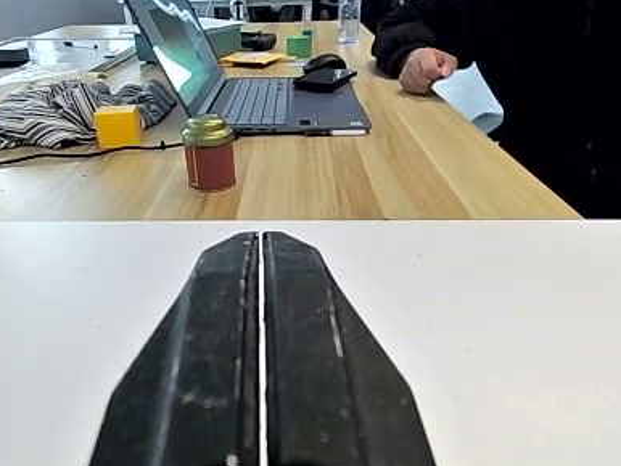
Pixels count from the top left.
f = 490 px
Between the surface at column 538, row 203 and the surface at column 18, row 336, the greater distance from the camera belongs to the surface at column 538, row 203.
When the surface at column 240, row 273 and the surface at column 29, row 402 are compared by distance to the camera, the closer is the surface at column 240, row 273.
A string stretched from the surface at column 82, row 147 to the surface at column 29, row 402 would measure 48 cm.
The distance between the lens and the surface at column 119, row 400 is 6 cm.
